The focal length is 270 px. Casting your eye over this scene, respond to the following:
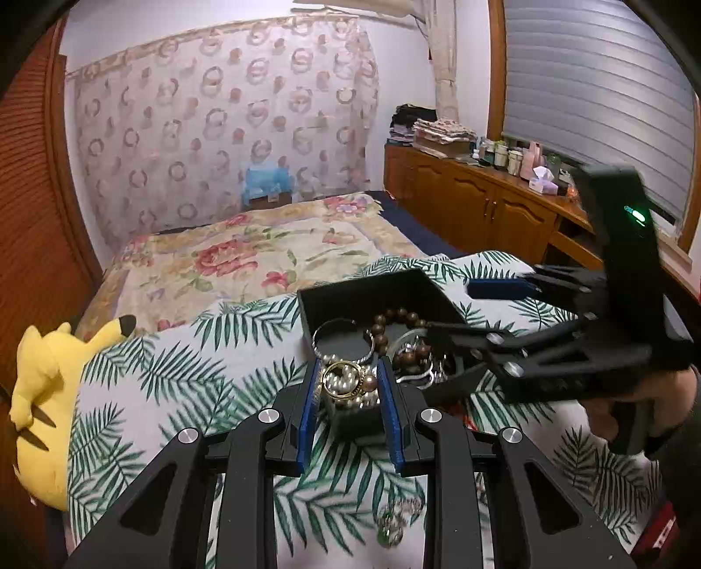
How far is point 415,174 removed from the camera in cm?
178.1

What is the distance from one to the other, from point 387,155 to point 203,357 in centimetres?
221.4

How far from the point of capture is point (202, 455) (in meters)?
0.060

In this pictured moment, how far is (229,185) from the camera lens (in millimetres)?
1720

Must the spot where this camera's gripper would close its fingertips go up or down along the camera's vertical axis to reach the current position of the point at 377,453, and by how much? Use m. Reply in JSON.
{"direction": "down", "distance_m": 0.086}

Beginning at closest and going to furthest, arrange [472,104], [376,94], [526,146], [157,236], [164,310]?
1. [164,310]
2. [157,236]
3. [526,146]
4. [472,104]
5. [376,94]

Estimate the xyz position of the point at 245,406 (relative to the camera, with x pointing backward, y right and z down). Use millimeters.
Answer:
(-210, -92, 95)

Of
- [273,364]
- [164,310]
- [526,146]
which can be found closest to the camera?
[273,364]

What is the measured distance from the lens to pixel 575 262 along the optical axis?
3.003 ft

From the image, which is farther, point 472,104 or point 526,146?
point 472,104

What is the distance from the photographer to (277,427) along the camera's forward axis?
7.5 centimetres

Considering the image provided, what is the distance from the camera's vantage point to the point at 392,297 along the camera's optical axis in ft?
0.914

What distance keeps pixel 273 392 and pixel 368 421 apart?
96mm

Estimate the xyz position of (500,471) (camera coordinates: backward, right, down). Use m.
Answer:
(-0.056, 0.043, 0.049)

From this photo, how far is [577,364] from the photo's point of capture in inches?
3.39

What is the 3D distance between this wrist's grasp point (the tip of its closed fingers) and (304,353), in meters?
0.138

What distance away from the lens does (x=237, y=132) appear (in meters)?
1.514

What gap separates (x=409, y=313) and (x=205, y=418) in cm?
22.8

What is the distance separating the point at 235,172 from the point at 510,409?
2.043 m

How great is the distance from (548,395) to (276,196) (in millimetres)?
1904

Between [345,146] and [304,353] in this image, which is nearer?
[304,353]

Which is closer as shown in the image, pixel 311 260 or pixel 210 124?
pixel 311 260

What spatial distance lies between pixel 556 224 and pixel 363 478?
1.297 metres

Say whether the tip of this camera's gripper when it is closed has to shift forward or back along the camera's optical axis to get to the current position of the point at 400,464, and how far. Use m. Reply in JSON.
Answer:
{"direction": "back", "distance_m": 0.063}

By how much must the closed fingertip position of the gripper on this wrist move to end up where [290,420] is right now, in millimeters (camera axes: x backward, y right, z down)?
(50, -19, 6)

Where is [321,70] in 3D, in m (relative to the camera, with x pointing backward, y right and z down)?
(-1.419, -0.208, -1.646)

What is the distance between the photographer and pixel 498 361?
0.370 ft
